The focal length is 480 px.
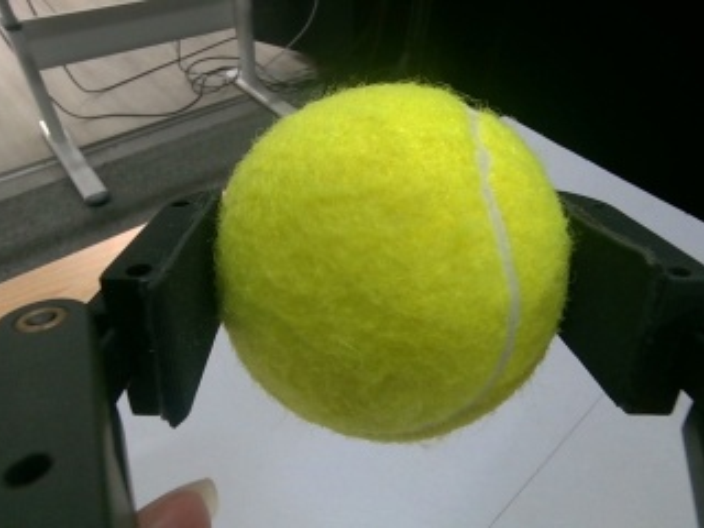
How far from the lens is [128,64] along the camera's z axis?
212.8cm

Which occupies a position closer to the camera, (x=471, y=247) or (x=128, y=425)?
(x=471, y=247)

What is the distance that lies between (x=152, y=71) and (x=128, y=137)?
555 millimetres

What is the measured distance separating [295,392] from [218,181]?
5.174ft

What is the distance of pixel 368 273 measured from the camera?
77mm

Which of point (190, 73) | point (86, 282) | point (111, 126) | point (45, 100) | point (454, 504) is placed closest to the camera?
point (454, 504)

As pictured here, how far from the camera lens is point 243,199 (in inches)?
3.55

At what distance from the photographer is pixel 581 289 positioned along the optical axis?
9.5 cm

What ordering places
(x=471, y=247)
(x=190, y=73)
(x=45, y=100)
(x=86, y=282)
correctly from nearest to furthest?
(x=471, y=247) → (x=86, y=282) → (x=45, y=100) → (x=190, y=73)

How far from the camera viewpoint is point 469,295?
0.254 ft

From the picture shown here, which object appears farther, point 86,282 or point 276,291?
point 86,282

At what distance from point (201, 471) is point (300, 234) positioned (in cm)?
27.2

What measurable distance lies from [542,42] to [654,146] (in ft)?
1.339

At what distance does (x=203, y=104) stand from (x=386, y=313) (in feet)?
6.777

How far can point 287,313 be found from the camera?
8.4cm

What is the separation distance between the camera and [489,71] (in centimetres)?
143.6

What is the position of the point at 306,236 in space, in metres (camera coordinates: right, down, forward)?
(-0.008, -0.005, 0.080)

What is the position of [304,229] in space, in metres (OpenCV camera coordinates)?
(-0.008, -0.006, 0.080)

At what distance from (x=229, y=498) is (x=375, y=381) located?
254mm

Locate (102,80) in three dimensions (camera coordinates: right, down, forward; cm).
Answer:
(-106.6, -78.5, 201.0)

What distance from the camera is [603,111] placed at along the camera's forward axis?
1.148 meters

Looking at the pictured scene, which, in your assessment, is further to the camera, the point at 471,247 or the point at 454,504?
the point at 454,504

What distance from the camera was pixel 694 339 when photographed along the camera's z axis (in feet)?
0.251
